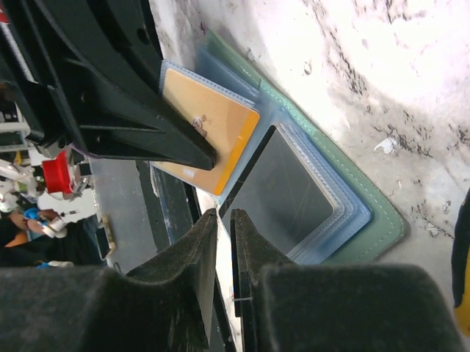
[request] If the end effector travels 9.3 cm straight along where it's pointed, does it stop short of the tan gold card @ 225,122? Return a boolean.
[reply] false
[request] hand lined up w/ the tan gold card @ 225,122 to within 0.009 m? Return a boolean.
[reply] false
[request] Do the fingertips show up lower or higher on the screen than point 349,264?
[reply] higher
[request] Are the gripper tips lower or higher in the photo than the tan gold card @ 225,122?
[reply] lower
